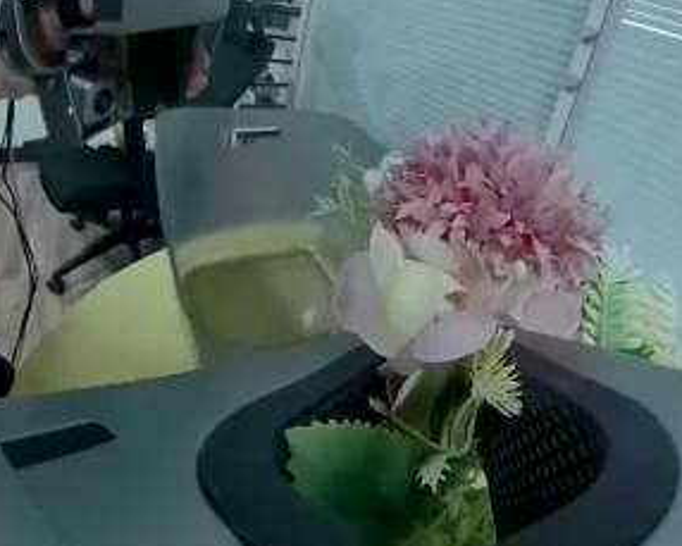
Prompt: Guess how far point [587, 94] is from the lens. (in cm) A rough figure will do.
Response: 48 cm from the camera.

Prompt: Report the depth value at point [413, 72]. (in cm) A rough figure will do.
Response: 83 cm, roughly.

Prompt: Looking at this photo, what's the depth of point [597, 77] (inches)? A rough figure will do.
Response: Depth: 18 in.

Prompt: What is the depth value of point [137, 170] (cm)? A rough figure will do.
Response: 110 cm or so.

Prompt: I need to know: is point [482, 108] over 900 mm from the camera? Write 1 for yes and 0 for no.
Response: 0

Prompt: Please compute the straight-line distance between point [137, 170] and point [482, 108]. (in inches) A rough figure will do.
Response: My estimate is 41 in.

